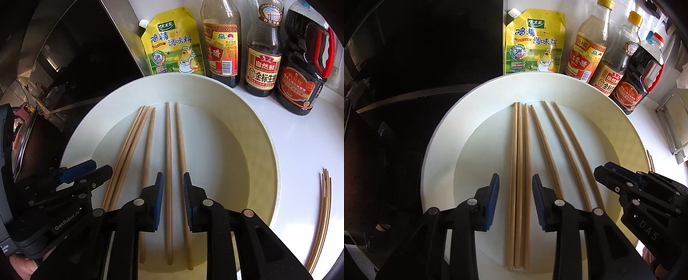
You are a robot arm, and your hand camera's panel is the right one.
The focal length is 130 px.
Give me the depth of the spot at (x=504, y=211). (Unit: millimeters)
~140 mm
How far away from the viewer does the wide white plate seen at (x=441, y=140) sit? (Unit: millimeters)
~125 mm
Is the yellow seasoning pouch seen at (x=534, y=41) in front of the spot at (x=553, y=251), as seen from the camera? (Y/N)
N
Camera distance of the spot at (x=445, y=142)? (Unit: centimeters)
~13.4 cm
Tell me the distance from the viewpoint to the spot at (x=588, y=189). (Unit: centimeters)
~15.7 cm
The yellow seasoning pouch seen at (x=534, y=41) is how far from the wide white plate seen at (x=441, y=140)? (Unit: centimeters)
~25.7 cm
